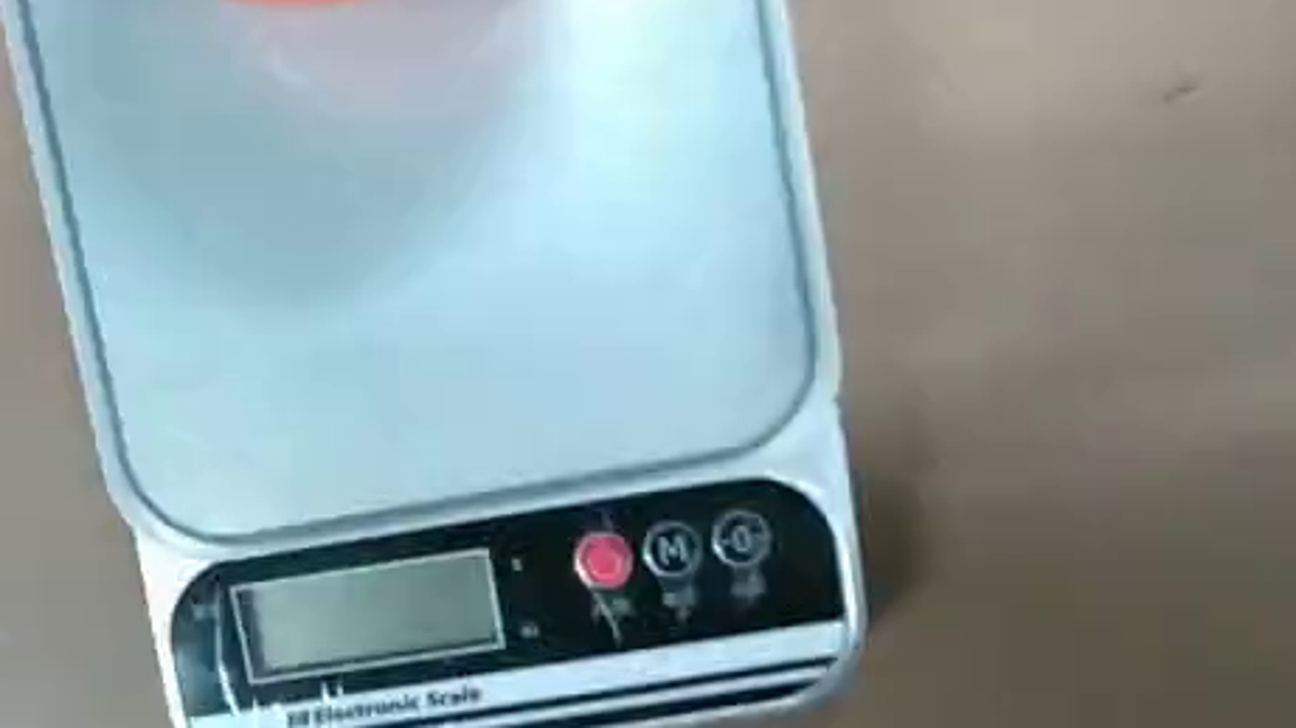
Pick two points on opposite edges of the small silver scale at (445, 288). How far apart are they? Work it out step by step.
True span ≈ 14.2 cm
Edge pixels: (68, 310), (814, 202)
Span in the image = √((814 − 68)² + (310 − 202)²) = 754 px
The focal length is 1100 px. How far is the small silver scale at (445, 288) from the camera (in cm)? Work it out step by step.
Depth = focal length × true span ÷ span in the image = 1100 × 14.2 ÷ 754 = 20.7 cm
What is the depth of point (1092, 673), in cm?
25.5
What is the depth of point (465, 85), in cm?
20.4
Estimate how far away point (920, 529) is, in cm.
25.0
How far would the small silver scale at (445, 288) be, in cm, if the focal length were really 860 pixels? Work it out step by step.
Depth = focal length × true span ÷ span in the image = 860 × 14.2 ÷ 754 = 16.2 cm
